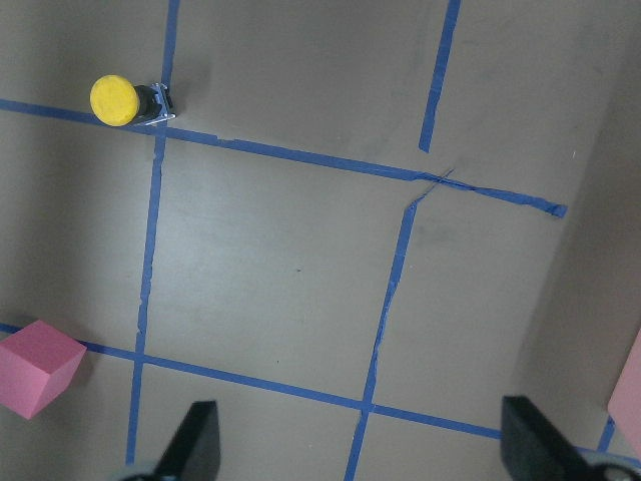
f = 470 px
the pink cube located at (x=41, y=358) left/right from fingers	left by 0.288 m
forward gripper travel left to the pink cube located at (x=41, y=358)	0.280 m
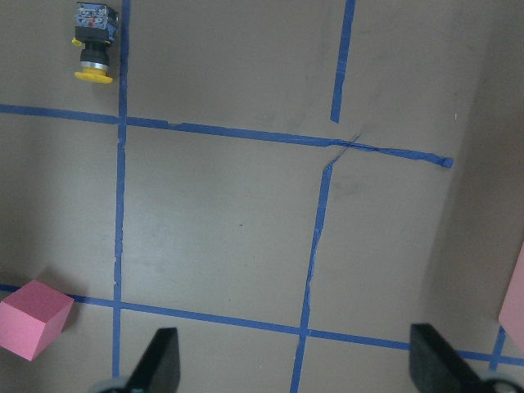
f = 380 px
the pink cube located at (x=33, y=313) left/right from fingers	left by 0.285 m
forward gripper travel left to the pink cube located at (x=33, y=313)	0.273 m
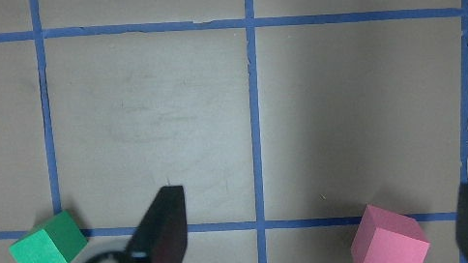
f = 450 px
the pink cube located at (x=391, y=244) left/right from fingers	right by 0.089 m
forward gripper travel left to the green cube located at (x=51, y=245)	0.291 m
